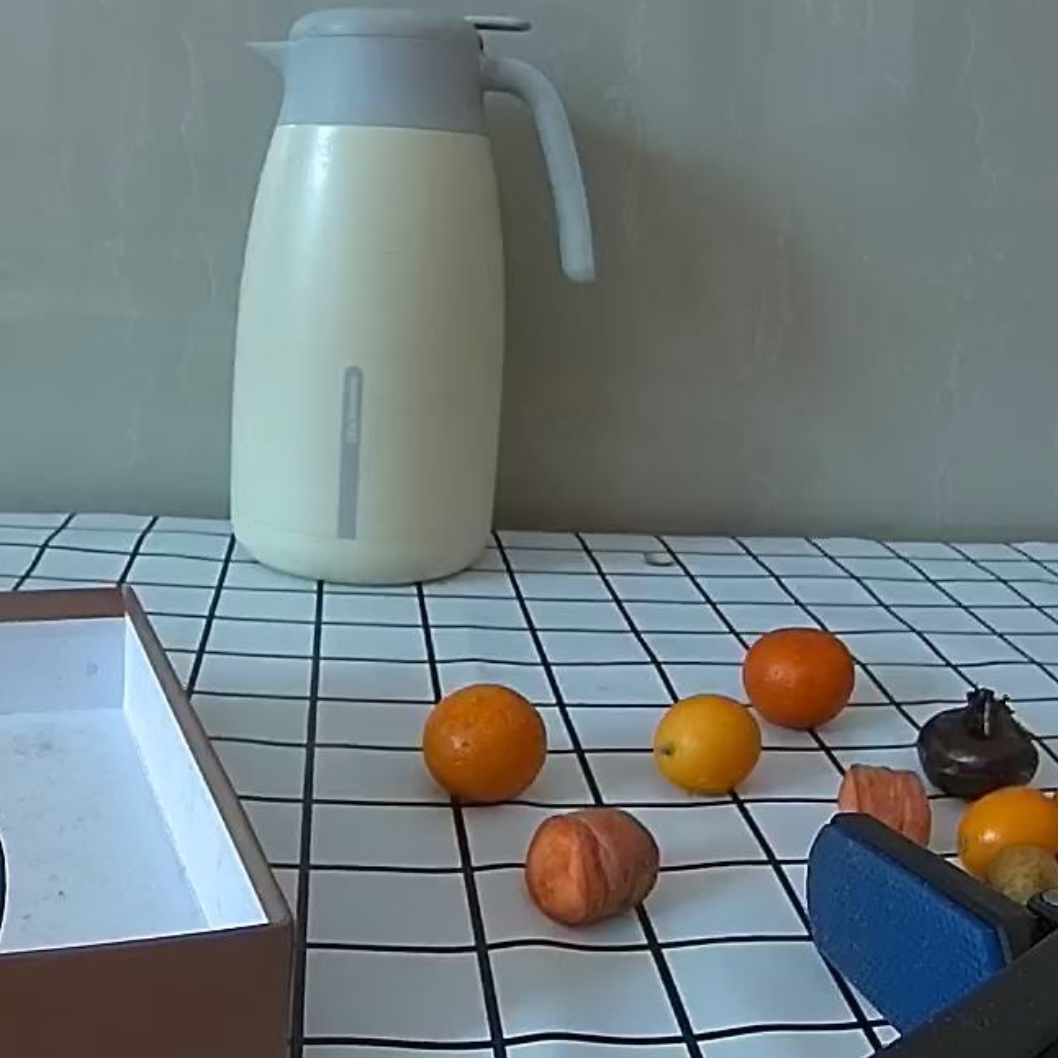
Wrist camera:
What does the small orange fruit @ (x=488, y=737) measure across?
=> approximately 0.040 m
Can you tell how far the small orange fruit @ (x=488, y=737) is from the camera?
=> approximately 0.385 m
